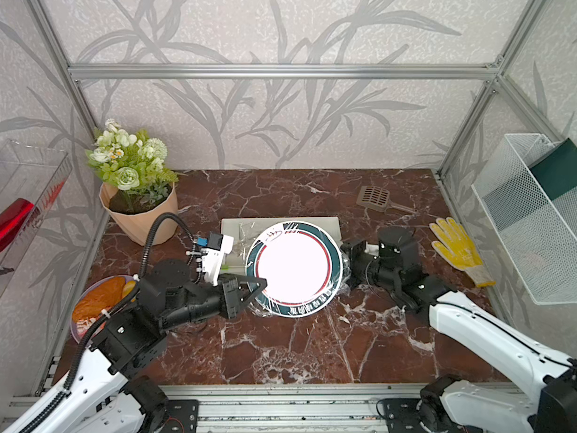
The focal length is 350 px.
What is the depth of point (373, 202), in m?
1.114
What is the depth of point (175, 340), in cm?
86.0
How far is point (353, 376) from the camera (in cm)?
81.0
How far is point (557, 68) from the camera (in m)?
0.804
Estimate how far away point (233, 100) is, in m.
1.060
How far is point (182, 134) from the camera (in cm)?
115.5
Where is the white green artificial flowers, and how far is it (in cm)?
(125, 161), 85.4 cm
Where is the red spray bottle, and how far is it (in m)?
(9, 223), 0.653 m
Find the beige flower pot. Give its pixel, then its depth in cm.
(130, 210), 97.0 cm
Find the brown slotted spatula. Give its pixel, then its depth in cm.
(374, 197), 113.2 cm
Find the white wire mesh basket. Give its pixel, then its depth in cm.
(573, 241), 62.0 cm
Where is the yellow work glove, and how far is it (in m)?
(456, 249), 1.019 m
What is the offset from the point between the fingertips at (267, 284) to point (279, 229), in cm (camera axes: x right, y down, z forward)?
2.3, -10.4, -0.7
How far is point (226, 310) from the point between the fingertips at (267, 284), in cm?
11.0
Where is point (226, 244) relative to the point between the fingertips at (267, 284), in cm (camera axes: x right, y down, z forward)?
-7.2, -7.8, -3.7
